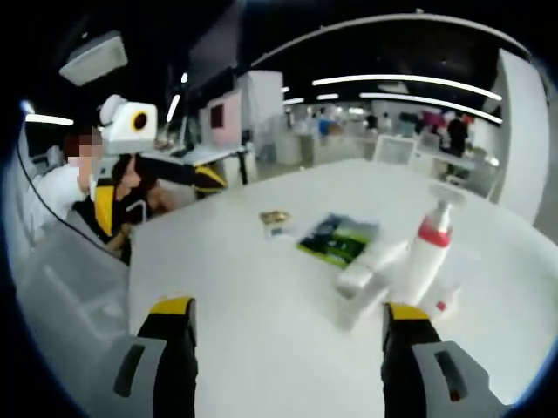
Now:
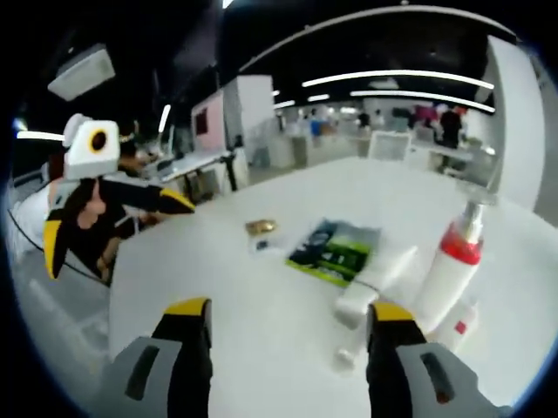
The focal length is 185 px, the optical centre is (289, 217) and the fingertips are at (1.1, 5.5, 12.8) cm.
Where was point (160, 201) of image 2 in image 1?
[196, 178]
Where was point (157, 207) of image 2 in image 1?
[192, 182]
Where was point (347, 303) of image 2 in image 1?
[347, 279]
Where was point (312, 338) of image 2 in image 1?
[315, 309]
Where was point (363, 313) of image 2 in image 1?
[360, 287]
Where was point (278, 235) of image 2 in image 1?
[290, 224]
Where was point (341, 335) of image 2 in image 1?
[341, 305]
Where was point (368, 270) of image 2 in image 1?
[365, 255]
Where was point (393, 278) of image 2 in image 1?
[386, 262]
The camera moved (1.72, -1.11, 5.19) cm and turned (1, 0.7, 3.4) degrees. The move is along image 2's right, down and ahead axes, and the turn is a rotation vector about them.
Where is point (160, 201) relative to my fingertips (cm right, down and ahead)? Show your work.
Match in image 1: (196, 178)
Lens distortion: too large to triangulate
Estimated depth ≈ 17.4 cm
Right of the camera ≈ -14.8 cm
Down from the camera ≈ -1.9 cm
From the fingertips = (right, down, depth) − fingertips = (-14.8, -1.9, 17.4) − (1.1, 5.5, 12.8) = (-15.9, -7.4, 4.6) cm
If I closed now, would that point be between the fingertips? no
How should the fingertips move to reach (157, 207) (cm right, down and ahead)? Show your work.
Match in image 1: (192, 182)
Lens distortion: too large to triangulate
Estimated depth ≈ 17.4 cm
Right of the camera ≈ -15.4 cm
Down from the camera ≈ -1.2 cm
From the fingertips = (right, down, depth) − fingertips = (-15.4, -1.2, 17.4) − (1.1, 5.5, 12.8) = (-16.5, -6.7, 4.6) cm
If I closed now, would that point be between the fingertips? no
